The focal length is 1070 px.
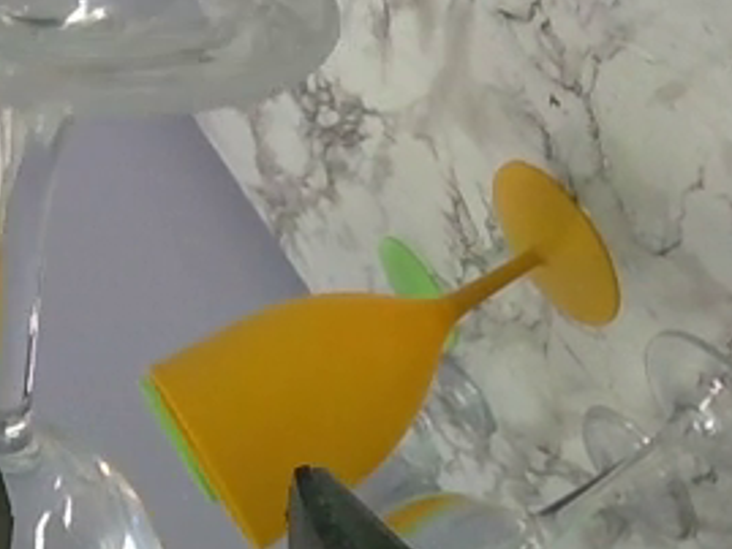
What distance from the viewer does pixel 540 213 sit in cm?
44.1

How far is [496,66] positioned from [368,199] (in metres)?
0.223

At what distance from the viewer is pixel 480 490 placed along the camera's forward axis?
759 mm

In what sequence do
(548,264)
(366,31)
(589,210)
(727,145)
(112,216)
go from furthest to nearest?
(112,216) → (366,31) → (548,264) → (589,210) → (727,145)

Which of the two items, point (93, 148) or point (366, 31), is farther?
point (93, 148)

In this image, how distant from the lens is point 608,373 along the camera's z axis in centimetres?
46.9

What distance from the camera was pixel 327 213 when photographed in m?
0.715

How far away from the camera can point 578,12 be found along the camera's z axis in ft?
1.133

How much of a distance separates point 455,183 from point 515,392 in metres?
0.140

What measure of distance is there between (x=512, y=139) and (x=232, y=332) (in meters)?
0.131

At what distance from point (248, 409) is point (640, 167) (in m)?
0.152

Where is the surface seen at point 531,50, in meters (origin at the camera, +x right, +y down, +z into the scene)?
(0.054, -0.076, 0.382)

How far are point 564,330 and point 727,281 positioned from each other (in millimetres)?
133

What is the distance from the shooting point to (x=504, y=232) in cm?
48.1

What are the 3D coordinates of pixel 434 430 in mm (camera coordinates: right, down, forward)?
(46, 110, 761)

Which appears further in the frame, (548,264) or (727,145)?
(548,264)

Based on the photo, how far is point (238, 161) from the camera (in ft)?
2.834

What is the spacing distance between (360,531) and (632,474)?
407 mm

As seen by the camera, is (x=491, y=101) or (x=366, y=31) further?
(x=366, y=31)

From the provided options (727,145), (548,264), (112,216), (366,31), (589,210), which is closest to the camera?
(727,145)

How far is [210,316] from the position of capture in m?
0.926

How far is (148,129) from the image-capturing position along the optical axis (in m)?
0.972

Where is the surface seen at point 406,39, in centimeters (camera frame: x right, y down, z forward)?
(1.5, -9.8, 46.4)
